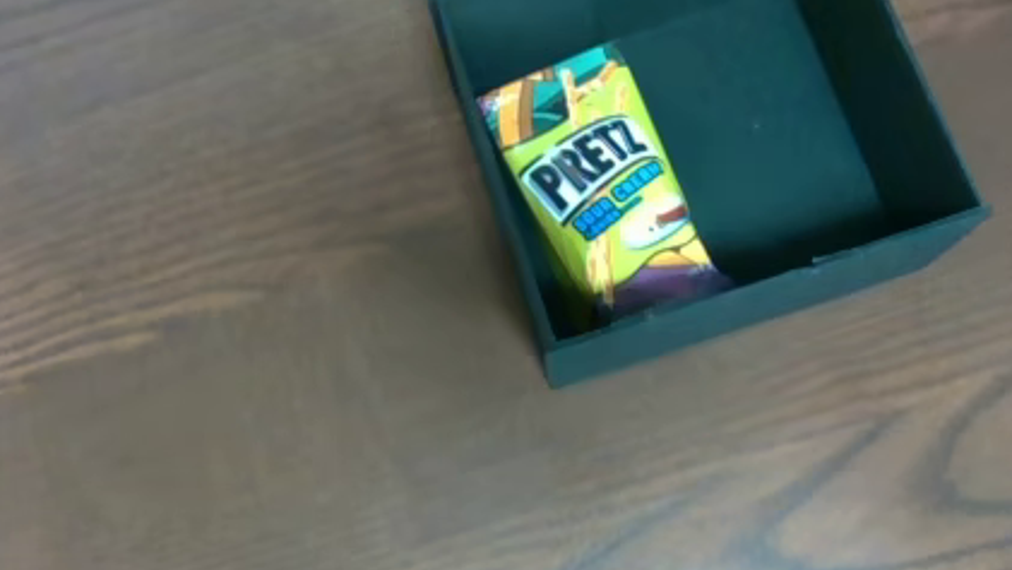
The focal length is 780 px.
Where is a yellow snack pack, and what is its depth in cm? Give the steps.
Pixel: (568, 116)
Opposite edges: (540, 221), (666, 162)
Size in the image = √((666 − 540)² + (221 − 162)²) = 139 px
True size ≈ 6.8 cm
Distance from the camera = focal length × true size ÷ size in the image = 780 × 6.8 ÷ 139 = 38.2 cm
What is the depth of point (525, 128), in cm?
39.6
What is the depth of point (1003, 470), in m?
0.386
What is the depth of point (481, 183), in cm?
42.6
